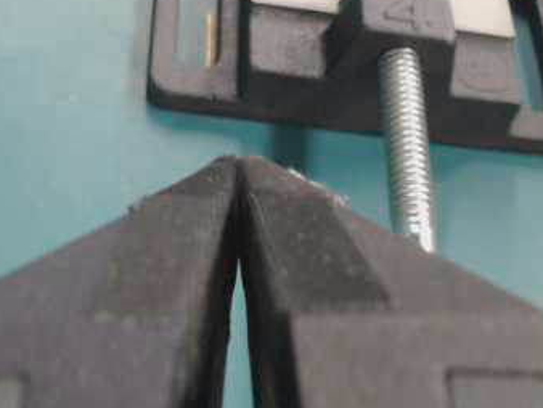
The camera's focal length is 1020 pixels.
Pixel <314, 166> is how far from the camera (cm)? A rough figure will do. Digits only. 37
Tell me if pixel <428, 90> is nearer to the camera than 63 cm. Yes.
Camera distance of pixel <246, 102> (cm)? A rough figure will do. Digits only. 36
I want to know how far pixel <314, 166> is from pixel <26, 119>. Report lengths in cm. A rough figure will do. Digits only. 10
